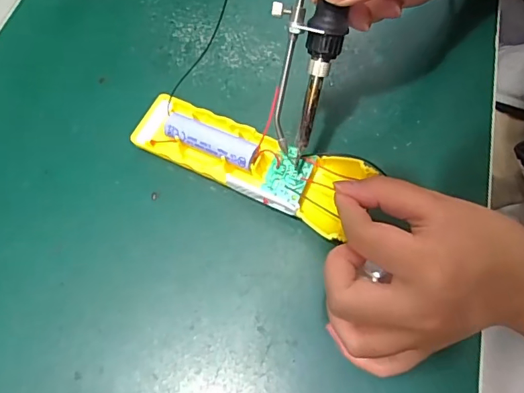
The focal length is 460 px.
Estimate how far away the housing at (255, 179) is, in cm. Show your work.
Opposite edges: (132, 131), (344, 235)
Actual span ≈ 15.7 cm
Span in pixels = √((344 − 132)² + (235 − 131)²) = 236 px
Depth = focal length × actual span ÷ span in pixels = 460 × 15.7 ÷ 236 = 30.6 cm
